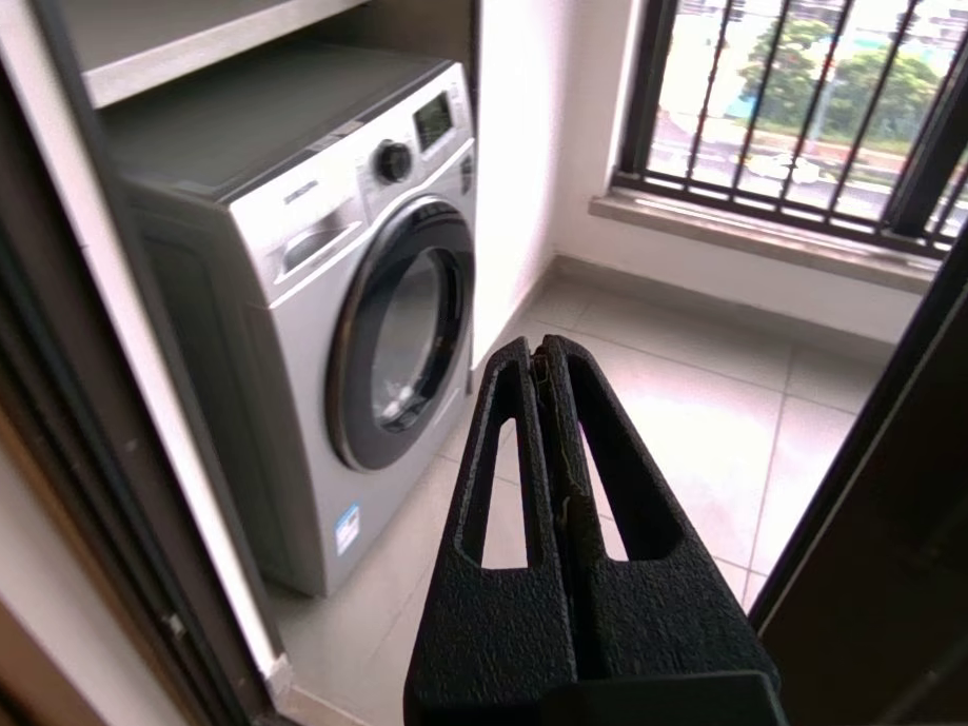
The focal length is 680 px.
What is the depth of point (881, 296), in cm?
156.8
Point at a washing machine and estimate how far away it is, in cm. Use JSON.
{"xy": [334, 307], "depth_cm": 89.9}
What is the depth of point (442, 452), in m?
1.49
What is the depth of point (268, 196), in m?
0.77
